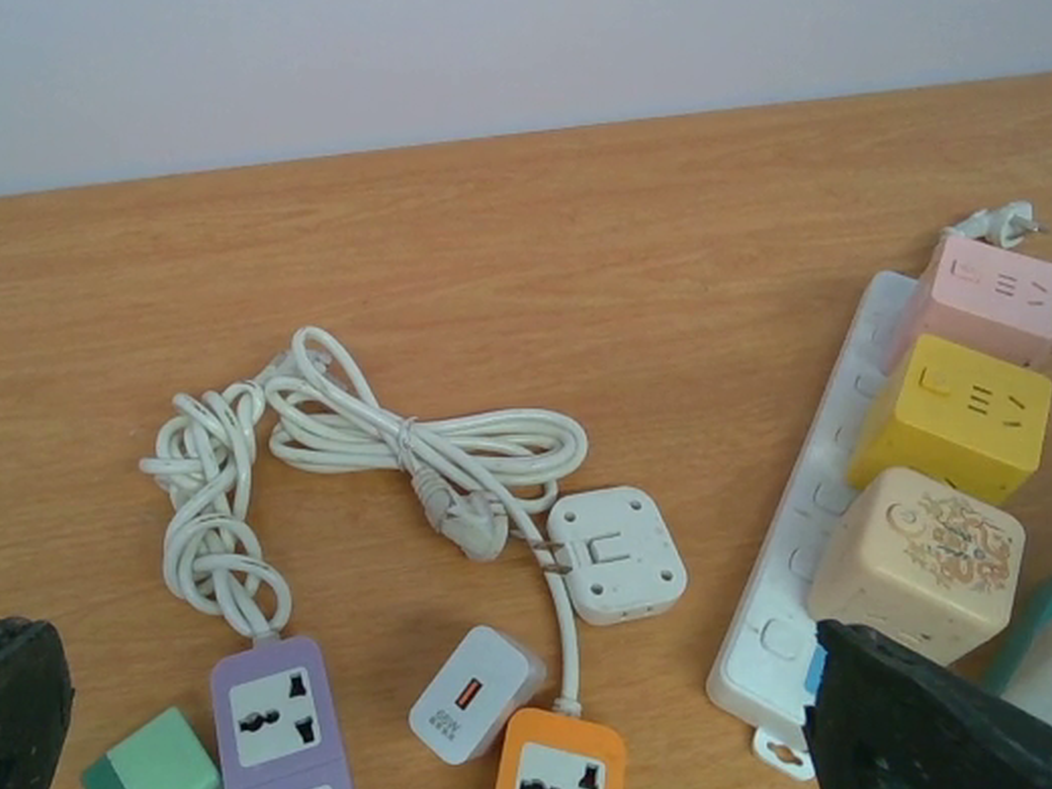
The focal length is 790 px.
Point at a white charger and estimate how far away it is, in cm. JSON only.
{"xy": [490, 674], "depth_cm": 30.9}
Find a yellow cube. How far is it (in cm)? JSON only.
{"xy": [957, 413], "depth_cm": 34.7}
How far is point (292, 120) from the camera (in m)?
0.603
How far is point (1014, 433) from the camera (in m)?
0.340
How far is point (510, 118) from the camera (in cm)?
63.5
